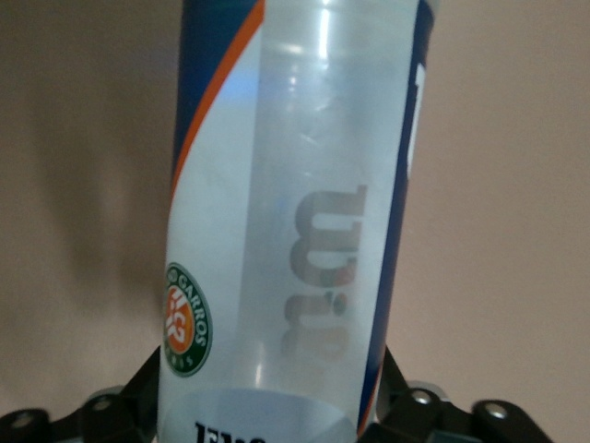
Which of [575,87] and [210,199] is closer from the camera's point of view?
[210,199]

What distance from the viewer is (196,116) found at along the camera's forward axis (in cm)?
8.3

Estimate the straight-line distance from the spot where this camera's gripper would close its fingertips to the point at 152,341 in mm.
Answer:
57

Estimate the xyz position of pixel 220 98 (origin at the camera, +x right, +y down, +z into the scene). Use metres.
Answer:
(-0.017, -0.028, 0.080)

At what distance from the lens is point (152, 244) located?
0.519 feet

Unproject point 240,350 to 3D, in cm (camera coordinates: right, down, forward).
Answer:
(-1.4, 3.1, 8.7)

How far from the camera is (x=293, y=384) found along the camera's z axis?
0.089m

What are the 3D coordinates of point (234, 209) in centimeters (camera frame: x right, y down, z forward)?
(-1.5, -0.3, 8.3)

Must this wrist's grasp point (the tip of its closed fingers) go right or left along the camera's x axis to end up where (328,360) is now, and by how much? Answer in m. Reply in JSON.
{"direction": "right", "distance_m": 0.019}

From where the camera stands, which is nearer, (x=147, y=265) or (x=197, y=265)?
(x=197, y=265)

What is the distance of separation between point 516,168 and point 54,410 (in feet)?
0.815

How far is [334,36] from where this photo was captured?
7.7cm

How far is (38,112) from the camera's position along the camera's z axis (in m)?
0.143

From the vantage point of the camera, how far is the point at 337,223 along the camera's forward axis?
3.35 inches

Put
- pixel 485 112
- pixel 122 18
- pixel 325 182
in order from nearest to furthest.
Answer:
pixel 325 182
pixel 122 18
pixel 485 112

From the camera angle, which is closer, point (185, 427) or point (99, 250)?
point (185, 427)

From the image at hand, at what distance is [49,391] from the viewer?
0.168 meters

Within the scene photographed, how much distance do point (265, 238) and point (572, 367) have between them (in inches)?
8.21

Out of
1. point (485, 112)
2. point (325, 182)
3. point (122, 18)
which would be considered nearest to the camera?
point (325, 182)

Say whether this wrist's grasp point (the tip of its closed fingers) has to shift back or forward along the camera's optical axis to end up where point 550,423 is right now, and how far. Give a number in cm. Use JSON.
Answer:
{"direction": "forward", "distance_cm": 3.8}

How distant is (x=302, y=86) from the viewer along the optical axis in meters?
0.078

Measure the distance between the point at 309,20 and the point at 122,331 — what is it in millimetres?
155

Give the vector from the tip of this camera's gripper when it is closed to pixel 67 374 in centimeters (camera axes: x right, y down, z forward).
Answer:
(-9.8, 1.2, 0.3)

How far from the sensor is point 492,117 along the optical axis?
163 millimetres

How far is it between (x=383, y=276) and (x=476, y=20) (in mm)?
128

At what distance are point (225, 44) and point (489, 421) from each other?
0.115 m

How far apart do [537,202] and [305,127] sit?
150 mm
